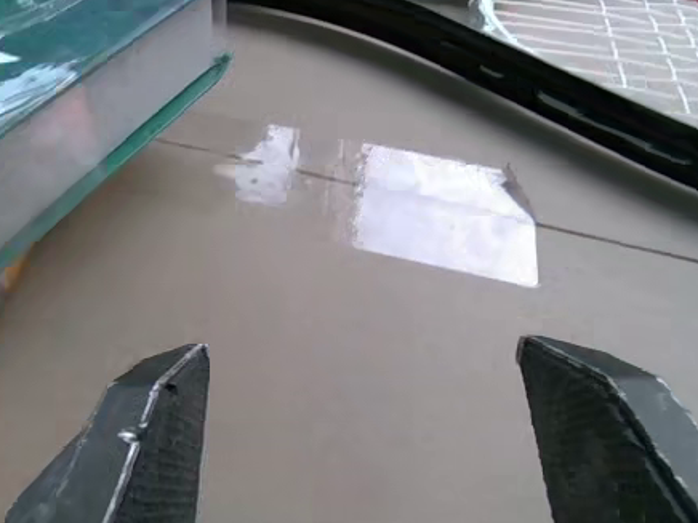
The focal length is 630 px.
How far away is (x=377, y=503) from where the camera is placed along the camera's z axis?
0.141 m

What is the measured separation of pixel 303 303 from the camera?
0.183 m

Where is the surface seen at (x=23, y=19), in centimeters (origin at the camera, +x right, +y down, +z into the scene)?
(-8.7, -6.5, 16.5)

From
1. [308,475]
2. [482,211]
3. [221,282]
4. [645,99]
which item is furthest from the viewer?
[645,99]

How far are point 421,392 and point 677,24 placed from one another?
251mm

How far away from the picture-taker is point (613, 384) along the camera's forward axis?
77 mm

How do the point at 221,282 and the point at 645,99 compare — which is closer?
the point at 221,282

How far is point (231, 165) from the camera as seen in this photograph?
8.69 inches

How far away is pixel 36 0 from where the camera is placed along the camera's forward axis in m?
0.173

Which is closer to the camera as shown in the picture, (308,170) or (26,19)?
(26,19)

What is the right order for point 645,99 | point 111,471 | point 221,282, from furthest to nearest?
1. point 645,99
2. point 221,282
3. point 111,471

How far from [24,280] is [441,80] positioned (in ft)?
0.600

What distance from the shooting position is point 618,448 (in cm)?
7.3

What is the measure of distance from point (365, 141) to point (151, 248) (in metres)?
0.092

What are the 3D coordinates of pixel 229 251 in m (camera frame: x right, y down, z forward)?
(-0.037, -0.003, 0.193)

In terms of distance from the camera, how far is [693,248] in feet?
0.713

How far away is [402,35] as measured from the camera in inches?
10.69

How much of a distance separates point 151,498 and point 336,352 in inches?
4.11

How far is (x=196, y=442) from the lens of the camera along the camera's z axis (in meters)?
0.091

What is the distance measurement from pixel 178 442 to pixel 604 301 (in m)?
0.153

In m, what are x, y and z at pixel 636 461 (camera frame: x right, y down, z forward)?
(0.031, 0.022, 0.070)

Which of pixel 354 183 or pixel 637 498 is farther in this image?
pixel 354 183

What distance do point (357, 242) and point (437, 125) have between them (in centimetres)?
7.4
